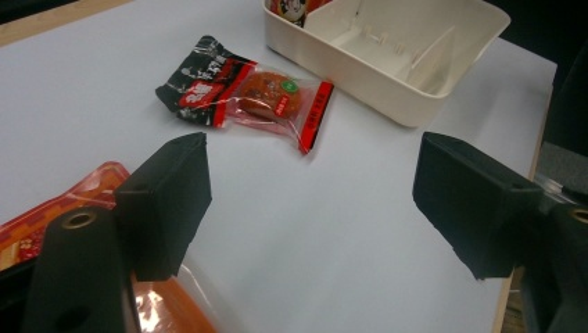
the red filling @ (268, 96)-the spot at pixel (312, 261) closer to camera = spot at pixel (312, 261)
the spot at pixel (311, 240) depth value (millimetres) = 230
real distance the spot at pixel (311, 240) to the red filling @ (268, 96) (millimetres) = 140
